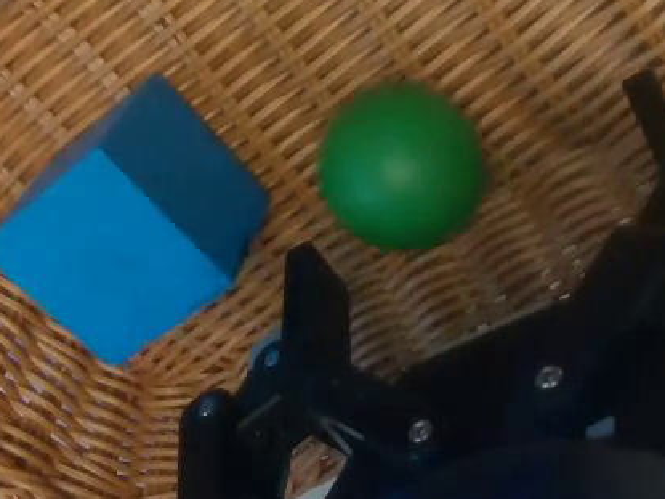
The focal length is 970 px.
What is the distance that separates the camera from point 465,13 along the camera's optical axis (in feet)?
0.87

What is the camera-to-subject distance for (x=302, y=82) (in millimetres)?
281

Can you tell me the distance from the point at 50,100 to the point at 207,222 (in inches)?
2.79

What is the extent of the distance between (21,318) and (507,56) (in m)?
0.18

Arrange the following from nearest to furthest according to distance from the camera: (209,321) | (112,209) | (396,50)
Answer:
(112,209)
(396,50)
(209,321)

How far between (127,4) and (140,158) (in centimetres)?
5.2

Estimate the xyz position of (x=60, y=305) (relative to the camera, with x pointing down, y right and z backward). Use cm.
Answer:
(1.5, -7.3, -26.5)

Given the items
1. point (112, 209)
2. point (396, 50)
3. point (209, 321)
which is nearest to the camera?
point (112, 209)

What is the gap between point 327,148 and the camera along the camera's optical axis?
26.5cm

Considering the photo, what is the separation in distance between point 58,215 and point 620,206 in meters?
0.15

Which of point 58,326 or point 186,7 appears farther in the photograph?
point 58,326

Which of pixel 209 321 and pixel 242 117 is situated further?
pixel 209 321

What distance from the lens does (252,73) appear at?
281 millimetres

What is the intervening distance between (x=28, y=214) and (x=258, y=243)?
8.0 centimetres

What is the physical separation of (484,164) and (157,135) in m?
0.09

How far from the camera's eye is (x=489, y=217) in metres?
0.29

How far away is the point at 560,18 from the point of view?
0.855 ft

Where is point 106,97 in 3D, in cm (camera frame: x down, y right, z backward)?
(-4.4, -6.6, -29.2)

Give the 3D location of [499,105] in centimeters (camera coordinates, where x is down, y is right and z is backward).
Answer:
(-4.0, 4.7, -27.5)

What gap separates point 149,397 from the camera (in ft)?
1.13

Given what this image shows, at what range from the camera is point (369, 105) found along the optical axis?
10.15 inches

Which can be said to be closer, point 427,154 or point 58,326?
point 427,154

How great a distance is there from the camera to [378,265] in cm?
30.6
